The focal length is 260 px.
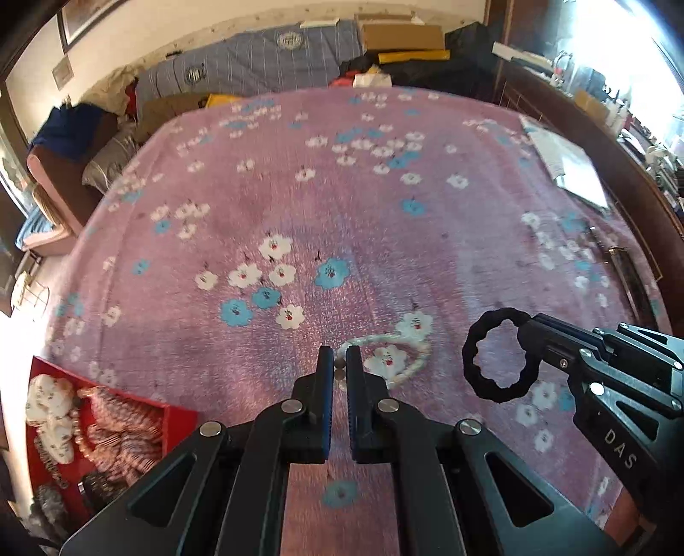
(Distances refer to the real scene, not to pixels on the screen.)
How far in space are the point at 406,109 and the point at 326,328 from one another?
1.226 ft

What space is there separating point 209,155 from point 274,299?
25.7cm

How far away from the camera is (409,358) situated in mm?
165

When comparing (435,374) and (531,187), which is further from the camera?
(531,187)

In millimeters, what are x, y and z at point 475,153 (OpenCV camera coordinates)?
(179, -176, 284)

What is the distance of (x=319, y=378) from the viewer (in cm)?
9.6

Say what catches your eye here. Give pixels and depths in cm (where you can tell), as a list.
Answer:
- black beaded bracelet (470, 359)
- pink flowered bedspread (385, 240): 21.3 cm
- white pearl bracelet (376, 339)
- red tray (180, 417): 12.5 cm

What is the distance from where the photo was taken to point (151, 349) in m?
0.169

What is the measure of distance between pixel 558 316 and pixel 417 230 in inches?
6.05

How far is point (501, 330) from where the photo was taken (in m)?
0.171

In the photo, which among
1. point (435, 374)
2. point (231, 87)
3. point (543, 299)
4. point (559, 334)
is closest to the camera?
point (559, 334)

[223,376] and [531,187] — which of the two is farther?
[531,187]

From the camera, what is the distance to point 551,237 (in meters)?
0.213

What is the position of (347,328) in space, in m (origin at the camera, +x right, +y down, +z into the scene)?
(0.005, 0.029, 0.177)

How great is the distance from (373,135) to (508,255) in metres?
0.222

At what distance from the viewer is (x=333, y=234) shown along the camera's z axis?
0.714 ft

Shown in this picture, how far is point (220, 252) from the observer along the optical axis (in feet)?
0.697

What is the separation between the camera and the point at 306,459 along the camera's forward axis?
6.7 cm
